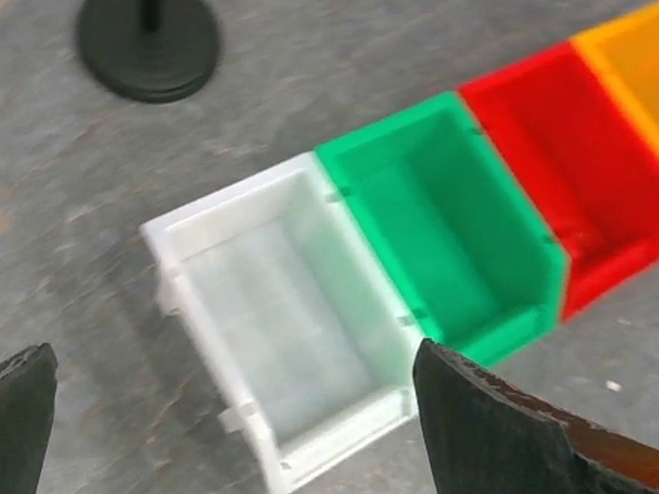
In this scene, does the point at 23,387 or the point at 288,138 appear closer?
the point at 23,387

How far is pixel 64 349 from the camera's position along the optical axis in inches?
15.82

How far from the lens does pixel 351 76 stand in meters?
0.55

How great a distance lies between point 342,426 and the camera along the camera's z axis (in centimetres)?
39.7

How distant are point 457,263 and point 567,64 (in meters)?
0.17

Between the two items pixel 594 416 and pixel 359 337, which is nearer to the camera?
pixel 359 337

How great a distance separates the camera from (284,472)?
0.37m

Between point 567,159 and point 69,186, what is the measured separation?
1.310 feet

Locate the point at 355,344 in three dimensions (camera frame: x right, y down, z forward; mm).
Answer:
(17, 70, 460)

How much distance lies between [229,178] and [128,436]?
202mm

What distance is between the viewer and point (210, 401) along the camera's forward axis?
0.42 m

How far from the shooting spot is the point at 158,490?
1.278ft

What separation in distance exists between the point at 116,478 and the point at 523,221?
316 millimetres

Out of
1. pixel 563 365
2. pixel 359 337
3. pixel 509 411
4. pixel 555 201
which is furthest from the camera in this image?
pixel 555 201

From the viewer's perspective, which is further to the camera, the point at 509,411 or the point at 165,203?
the point at 165,203

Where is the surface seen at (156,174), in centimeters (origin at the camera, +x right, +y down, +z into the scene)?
(-12.9, -5.4, 46.6)

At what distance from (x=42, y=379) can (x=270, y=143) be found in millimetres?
391

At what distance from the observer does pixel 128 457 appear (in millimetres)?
391

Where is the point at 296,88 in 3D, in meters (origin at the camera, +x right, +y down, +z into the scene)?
(-0.029, -0.129, 0.530)

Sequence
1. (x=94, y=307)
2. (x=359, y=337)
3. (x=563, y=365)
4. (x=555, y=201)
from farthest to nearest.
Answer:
(x=555, y=201) → (x=563, y=365) → (x=359, y=337) → (x=94, y=307)

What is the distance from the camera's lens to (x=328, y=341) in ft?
1.50

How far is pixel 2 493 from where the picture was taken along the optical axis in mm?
105

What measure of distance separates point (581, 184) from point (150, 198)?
13.79 inches
